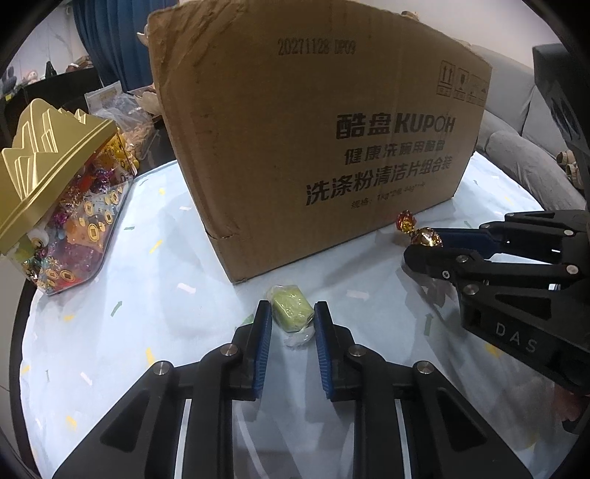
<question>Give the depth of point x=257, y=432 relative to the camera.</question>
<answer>About 8.5 centimetres from the camera.</answer>
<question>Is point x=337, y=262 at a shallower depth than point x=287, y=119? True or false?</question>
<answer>False</answer>
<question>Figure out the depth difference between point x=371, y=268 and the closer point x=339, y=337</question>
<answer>I'd say 5.7 centimetres.</answer>
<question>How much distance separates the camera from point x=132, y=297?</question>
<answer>That's 13.9 centimetres.</answer>
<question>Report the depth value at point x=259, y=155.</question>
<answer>Somewhere near 8.4 centimetres.</answer>
